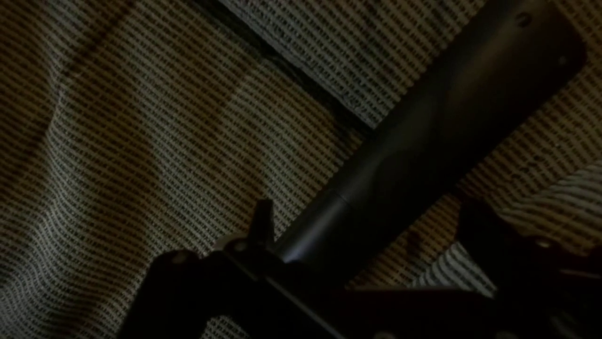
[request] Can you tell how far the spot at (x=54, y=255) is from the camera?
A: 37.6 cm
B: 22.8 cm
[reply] B: 22.8 cm
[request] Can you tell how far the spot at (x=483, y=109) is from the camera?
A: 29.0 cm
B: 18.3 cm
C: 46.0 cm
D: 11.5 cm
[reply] B: 18.3 cm
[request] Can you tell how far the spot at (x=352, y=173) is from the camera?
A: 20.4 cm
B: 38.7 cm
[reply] A: 20.4 cm
